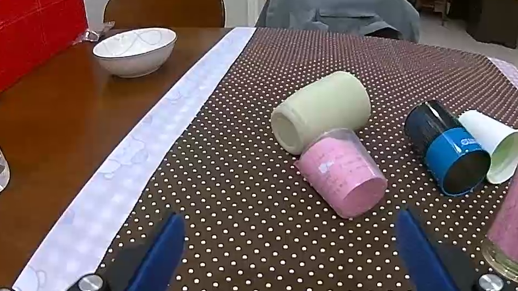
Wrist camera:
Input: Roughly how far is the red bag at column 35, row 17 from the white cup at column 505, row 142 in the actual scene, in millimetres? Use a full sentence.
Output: The white cup at column 505, row 142 lies at a distance from the red bag at column 35, row 17 of about 940 millimetres.
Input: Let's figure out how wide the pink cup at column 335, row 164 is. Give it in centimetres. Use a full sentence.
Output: The width of the pink cup at column 335, row 164 is 5.9 centimetres.
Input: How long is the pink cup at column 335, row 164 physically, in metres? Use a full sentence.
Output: The overall length of the pink cup at column 335, row 164 works out to 0.085 metres.
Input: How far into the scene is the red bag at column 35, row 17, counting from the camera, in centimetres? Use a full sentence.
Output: Measured from the camera, the red bag at column 35, row 17 is 59.5 centimetres away.
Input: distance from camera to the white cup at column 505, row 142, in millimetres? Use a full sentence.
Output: Seen from the camera, the white cup at column 505, row 142 lies at a depth of 349 millimetres.
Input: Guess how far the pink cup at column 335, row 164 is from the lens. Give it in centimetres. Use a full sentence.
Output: The range from the camera to the pink cup at column 335, row 164 is 29.9 centimetres.
